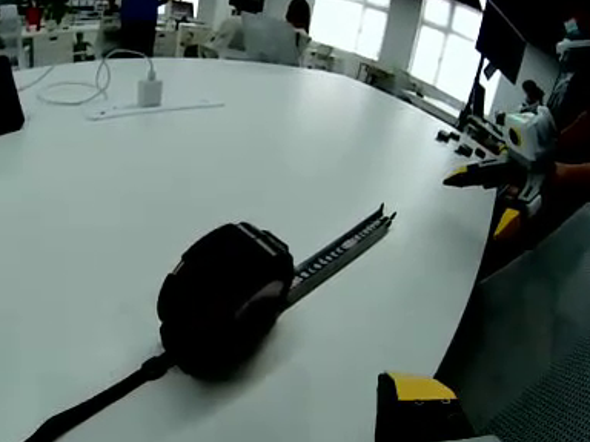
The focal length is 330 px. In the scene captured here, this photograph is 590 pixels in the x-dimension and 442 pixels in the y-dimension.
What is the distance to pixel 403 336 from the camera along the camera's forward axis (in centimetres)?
26.9

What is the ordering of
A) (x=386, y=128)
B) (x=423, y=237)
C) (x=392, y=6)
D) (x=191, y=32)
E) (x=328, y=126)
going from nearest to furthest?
(x=423, y=237) < (x=328, y=126) < (x=386, y=128) < (x=191, y=32) < (x=392, y=6)

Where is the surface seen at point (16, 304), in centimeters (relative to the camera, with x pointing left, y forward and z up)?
(19.2, 16.3, -6.2)

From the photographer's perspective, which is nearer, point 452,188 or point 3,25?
point 452,188

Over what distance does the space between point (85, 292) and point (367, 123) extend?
2.725ft

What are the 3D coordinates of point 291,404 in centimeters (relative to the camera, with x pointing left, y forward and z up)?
(-0.4, 19.0, -11.8)

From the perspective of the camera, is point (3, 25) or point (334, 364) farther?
point (3, 25)

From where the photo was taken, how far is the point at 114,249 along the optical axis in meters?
0.242

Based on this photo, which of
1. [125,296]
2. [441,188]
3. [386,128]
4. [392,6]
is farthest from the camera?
[392,6]

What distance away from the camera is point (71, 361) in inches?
6.08

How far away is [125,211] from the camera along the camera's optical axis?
28.6cm

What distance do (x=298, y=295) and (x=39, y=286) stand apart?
0.681 feet

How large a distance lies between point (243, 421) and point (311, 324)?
0.098 metres

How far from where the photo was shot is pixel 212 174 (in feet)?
1.284

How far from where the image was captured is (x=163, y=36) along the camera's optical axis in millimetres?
3089

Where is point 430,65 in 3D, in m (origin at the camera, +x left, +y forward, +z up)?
(-2.367, 4.565, 2.414)

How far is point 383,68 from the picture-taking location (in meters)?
4.907

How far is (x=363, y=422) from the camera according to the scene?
19.3 cm

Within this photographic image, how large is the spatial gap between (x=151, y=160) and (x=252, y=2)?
3.989 metres

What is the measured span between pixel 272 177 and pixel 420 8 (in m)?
5.551

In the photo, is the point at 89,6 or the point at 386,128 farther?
the point at 89,6

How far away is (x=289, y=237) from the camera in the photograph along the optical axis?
1.092ft

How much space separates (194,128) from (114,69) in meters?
0.488
